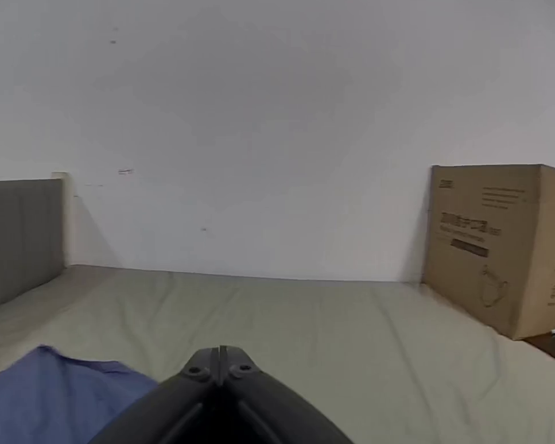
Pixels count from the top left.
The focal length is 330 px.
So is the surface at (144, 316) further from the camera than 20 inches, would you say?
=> yes
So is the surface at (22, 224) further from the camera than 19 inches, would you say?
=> yes
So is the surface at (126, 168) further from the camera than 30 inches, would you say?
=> yes
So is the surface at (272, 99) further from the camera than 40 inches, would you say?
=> yes
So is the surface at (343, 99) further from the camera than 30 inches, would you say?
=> yes
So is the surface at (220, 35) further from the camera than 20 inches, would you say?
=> yes
